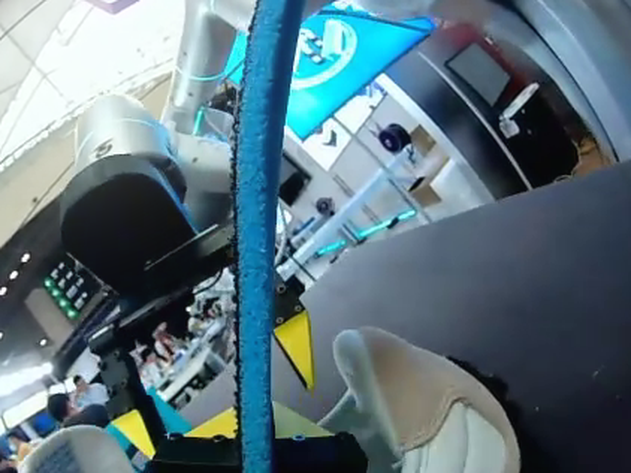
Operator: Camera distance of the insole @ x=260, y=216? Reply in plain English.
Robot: Its depth is about 0.051 m.
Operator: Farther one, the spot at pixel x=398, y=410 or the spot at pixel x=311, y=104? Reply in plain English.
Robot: The spot at pixel x=311, y=104 is deeper.
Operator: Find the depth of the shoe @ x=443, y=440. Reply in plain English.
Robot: I'd estimate 0.066 m.
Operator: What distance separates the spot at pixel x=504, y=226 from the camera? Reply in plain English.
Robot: Looks like 0.329 m.
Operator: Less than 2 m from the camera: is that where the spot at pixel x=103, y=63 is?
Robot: no
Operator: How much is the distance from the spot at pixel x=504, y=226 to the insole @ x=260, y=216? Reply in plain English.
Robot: Best guess: 0.365 m.
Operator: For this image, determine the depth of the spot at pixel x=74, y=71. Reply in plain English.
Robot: 3.490 m.
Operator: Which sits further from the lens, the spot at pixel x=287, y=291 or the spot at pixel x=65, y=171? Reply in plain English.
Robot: The spot at pixel x=65, y=171 is further.
